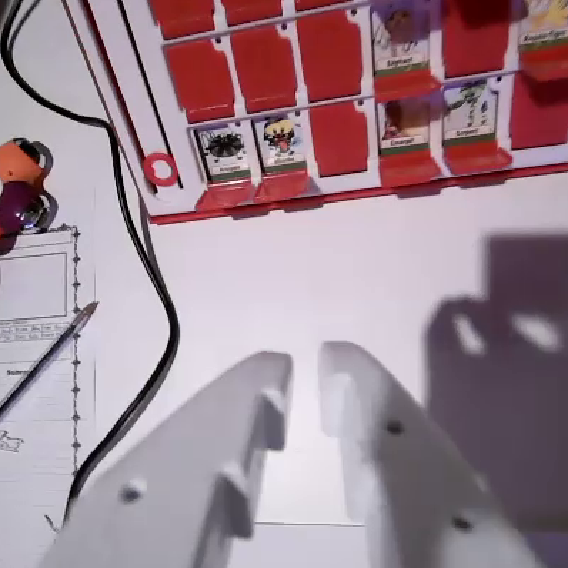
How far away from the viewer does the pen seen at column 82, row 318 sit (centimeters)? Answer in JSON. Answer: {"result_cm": 30.4}
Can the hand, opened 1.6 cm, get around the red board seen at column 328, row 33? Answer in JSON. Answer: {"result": false}
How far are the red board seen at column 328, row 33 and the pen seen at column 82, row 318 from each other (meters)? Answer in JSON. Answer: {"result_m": 0.209}
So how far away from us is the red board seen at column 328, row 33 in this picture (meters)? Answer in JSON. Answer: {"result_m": 0.223}
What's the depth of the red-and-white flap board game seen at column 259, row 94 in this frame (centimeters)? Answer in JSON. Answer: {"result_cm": 24.3}
